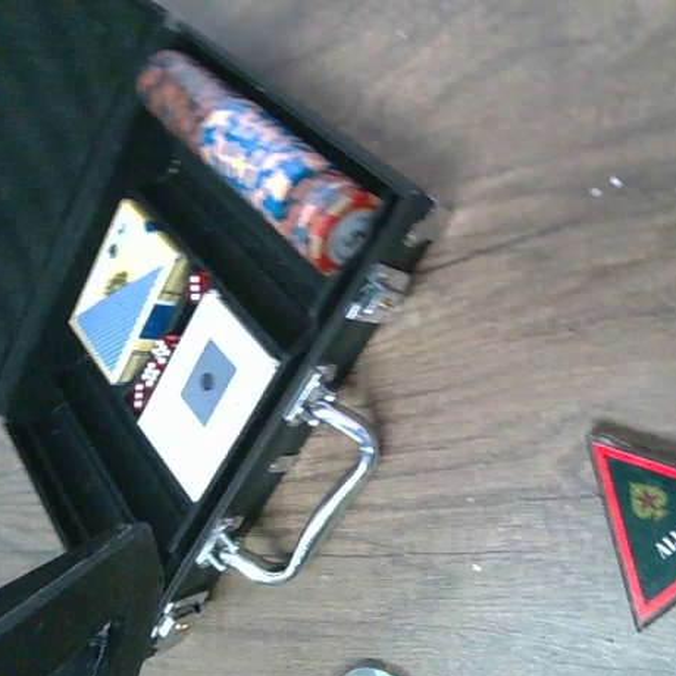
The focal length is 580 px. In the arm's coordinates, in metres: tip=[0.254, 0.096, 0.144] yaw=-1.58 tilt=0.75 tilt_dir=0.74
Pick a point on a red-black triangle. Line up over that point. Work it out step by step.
Red-black triangle: pixel (659, 498)
Where the gripper would land: (610, 479)
Gap right in the picture ≈ 0.015 m
Gap up in the picture ≈ -0.005 m
Picture right, in the arm's axes = (cos(yaw), sin(yaw)) = (cos(-1.58), sin(-1.58)) = (-0.009, -1.000)
Picture up, in the arm's axes = (-sin(yaw), cos(yaw)) = (1.000, -0.009)
Move = gap right · picture right + gap up · picture up = 0.015 · (-0.009, -1.000) + (-0.005) · (1.000, -0.009) = (-0.005, -0.015) m
Target = tip + move = (0.254, 0.096) + (-0.005, -0.015) = (0.249, 0.081) m
Distance to move = √((-0.005)² + (-0.015)²) = 0.016 m
Lined up already (within 0.02 m)? 0.016 < 0.02, so yes
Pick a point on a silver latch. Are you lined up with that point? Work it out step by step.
Silver latch: pixel (378, 301)
Where the gripper would land: (610, 479)
Gap right in the picture ≈ -0.089 m
Gap up in the picture ≈ 0.067 m
Picture right, in the arm's axes = (cos(yaw), sin(yaw)) = (cos(-1.58), sin(-1.58)) = (-0.009, -1.000)
Picture up, in the arm's axes = (-sin(yaw), cos(yaw)) = (1.000, -0.009)
Move = gap right · picture right + gap up · picture up = -0.089 · (-0.009, -1.000) + 0.067 · (1.000, -0.009) = (0.068, 0.088) m
Target = tip + move = (0.254, 0.096) + (0.068, 0.088) = (0.322, 0.184) m
Distance to move = √(0.068² + 0.088²) = 0.111 m
Lined up (within 0.02 m)? 0.111 ≥ 0.02, so no
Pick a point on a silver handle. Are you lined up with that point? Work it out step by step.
Silver handle: pixel (221, 551)
Where the gripper would land: (610, 479)
Gap right in the picture ≈ -0.181 m
Gap up in the picture ≈ -0.047 m
Picture right, in the arm's axes = (cos(yaw), sin(yaw)) = (cos(-1.58), sin(-1.58)) = (-0.009, -1.000)
Picture up, in the arm's axes = (-sin(yaw), cos(yaw)) = (1.000, -0.009)
Move = gap right · picture right + gap up · picture up = -0.181 · (-0.009, -1.000) + (-0.047) · (1.000, -0.009) = (-0.045, 0.181) m
Target = tip + move = (0.254, 0.096) + (-0.045, 0.181) = (0.209, 0.277) m
Distance to move = √((-0.045)² + 0.181²) = 0.187 m
Lined up (within 0.02 m)? 0.187 ≥ 0.02, so no
